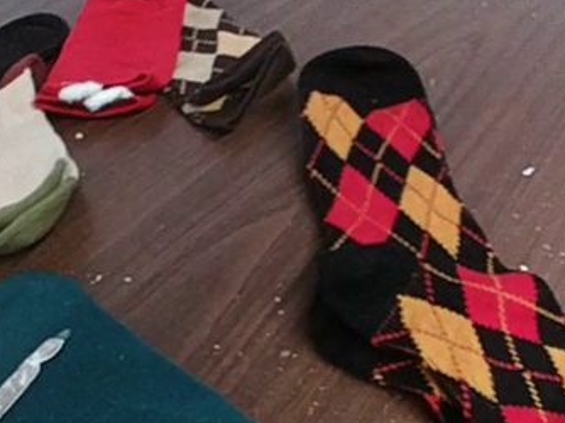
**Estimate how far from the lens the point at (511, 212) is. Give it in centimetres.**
29.3 centimetres

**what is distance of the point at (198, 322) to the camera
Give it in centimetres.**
24.7 centimetres

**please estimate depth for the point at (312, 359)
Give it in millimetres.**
234 millimetres

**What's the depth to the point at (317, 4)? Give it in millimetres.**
449 millimetres

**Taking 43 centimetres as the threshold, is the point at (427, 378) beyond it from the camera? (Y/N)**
N

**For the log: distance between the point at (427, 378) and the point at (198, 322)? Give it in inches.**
4.0 inches

